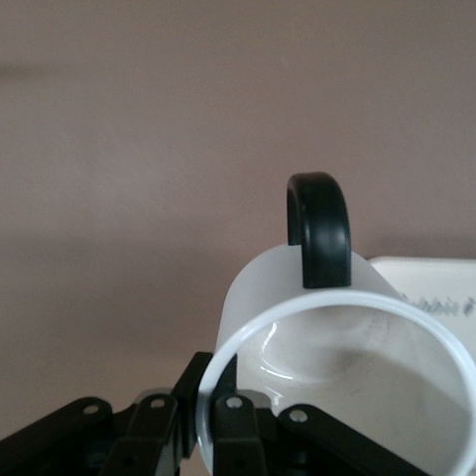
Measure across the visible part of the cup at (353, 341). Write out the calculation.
True size ≈ 8.0 cm
Opposite edges: (217, 339), (459, 343)
Size in the image = √((459 - 217)² + (343 - 339)²) = 242 px
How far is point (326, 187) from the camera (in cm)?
12.8
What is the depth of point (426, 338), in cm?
14.8
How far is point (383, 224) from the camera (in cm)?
36.6
